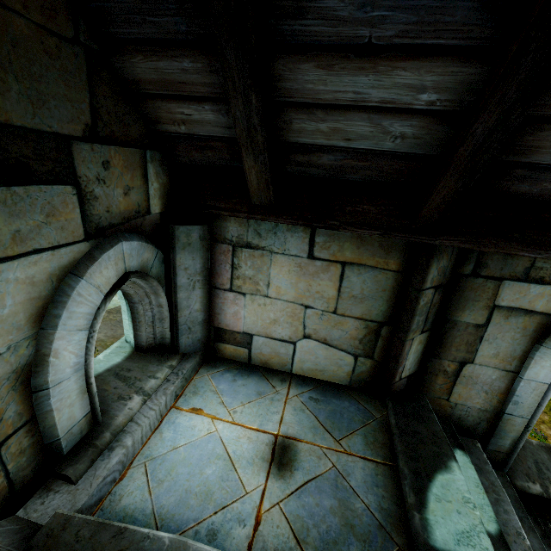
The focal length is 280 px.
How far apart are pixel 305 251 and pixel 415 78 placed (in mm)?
1314

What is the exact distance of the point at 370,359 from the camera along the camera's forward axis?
2514mm

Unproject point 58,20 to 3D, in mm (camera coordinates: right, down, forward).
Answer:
(-990, -1167, 1260)

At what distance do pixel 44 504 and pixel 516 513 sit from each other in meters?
3.58

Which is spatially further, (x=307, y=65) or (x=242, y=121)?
(x=242, y=121)

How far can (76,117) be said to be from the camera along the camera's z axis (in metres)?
1.41

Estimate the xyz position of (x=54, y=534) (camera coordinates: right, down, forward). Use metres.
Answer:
(-1.00, 1.17, 1.25)

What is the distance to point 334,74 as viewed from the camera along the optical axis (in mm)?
1340

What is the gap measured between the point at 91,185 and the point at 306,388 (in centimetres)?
229

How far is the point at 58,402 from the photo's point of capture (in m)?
1.53

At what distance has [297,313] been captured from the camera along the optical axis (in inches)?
99.1

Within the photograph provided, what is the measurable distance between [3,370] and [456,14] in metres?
2.43

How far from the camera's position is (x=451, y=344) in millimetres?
2568

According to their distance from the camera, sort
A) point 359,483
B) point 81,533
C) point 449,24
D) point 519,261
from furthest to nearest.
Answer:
point 519,261 > point 359,483 > point 81,533 > point 449,24

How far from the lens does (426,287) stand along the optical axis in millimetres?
2178

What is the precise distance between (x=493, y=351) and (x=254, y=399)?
86.7 inches

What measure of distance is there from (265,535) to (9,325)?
1697 millimetres

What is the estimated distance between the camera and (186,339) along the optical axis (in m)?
2.58

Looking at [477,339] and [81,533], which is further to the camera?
[477,339]

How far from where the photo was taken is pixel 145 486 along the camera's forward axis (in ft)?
5.52

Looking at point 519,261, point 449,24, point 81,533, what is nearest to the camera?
point 449,24

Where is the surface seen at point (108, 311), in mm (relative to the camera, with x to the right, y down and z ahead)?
(-15334, 3289, 25359)

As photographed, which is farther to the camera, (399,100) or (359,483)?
(359,483)
